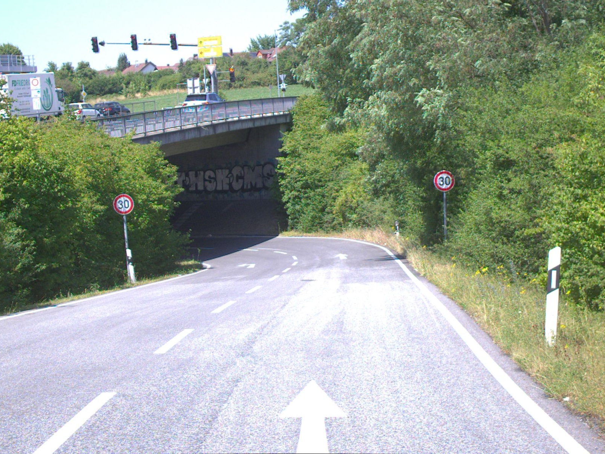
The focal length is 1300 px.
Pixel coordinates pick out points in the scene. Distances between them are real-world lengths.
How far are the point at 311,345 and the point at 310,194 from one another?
56061mm

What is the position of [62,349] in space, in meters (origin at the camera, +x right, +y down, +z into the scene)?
(-2.72, 1.37, 14.67)

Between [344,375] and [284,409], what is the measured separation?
2123mm

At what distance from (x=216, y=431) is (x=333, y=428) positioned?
814 mm

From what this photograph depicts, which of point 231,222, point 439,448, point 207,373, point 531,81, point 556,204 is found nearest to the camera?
point 439,448

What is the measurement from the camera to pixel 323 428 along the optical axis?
942 centimetres

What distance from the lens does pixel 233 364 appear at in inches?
507

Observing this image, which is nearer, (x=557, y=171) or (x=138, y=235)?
(x=557, y=171)

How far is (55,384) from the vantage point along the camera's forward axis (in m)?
11.5

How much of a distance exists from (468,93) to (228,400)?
61.0ft

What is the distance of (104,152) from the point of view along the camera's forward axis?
1478 inches

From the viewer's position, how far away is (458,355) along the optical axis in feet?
43.4

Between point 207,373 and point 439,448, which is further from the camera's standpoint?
point 207,373

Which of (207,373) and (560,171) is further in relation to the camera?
(560,171)

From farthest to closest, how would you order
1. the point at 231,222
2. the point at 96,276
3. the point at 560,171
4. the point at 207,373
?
1. the point at 231,222
2. the point at 96,276
3. the point at 560,171
4. the point at 207,373

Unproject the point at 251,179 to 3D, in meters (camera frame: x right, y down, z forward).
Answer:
(-3.13, -2.87, 79.81)

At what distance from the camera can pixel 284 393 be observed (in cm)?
1084

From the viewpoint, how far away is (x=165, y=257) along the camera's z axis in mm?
46849

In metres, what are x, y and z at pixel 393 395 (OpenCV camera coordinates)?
(0.75, 1.37, 10.65)

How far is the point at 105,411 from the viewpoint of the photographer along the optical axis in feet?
32.6

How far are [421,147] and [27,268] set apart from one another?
532 inches

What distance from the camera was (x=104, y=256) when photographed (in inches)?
1468

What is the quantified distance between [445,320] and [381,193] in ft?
123
